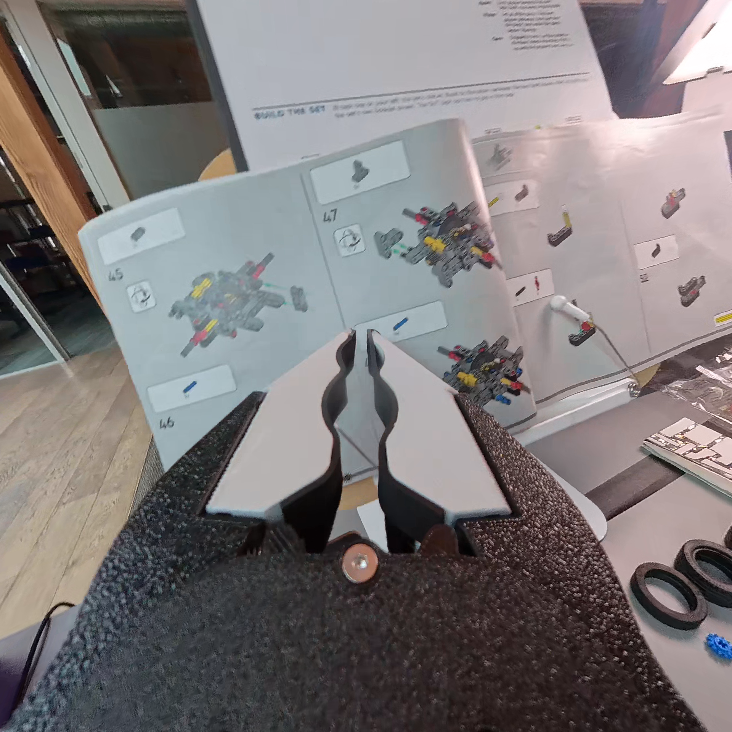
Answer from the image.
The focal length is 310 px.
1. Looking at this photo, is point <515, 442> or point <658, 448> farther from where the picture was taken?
point <658, 448>
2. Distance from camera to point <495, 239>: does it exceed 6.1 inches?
yes
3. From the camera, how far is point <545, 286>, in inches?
8.7 inches
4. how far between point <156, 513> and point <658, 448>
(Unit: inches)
19.3 inches
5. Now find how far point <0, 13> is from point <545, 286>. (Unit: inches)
155.1 inches
